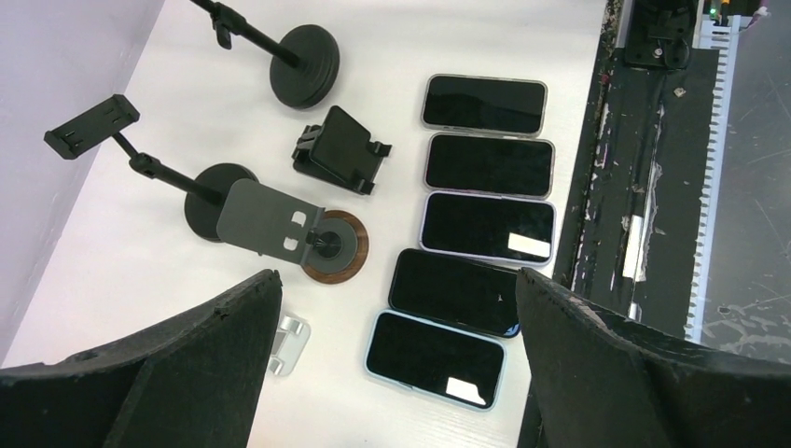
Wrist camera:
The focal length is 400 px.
- what sideways move puts the gripper in line with the phone stand at (336, 156)? Roughly is fine.
- From here, 7 cm to the left.
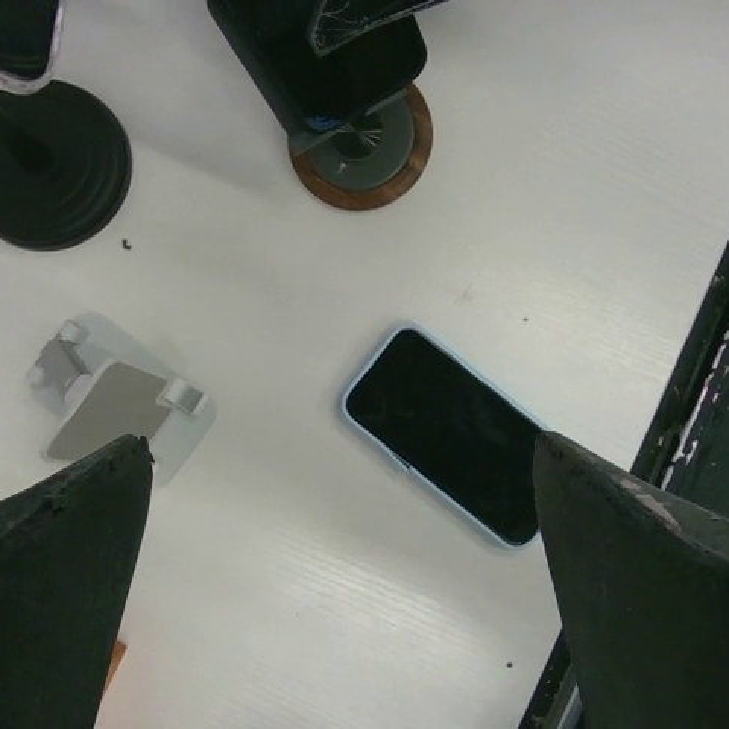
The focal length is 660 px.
- what sideways move puts the gripper in line with the phone stand at (44, 151)? Roughly is fine.
- From here, 19 cm to the left.
